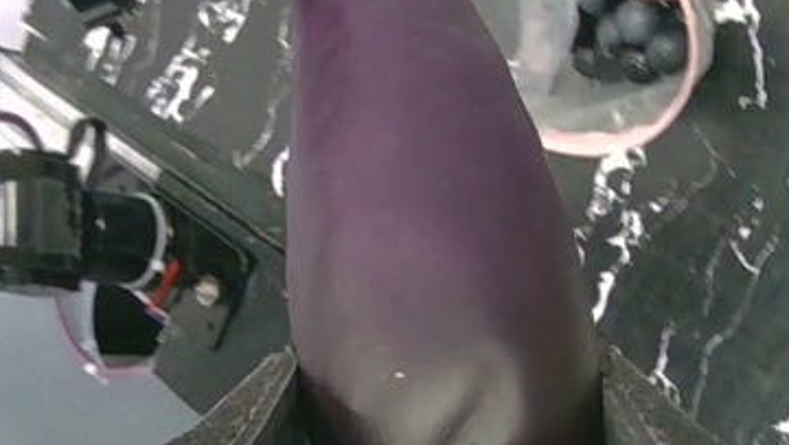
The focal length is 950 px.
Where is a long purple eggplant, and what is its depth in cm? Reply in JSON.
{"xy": [408, 147], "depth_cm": 14.0}
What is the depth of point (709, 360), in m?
0.423
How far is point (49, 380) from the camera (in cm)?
73.5
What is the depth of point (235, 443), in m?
0.101
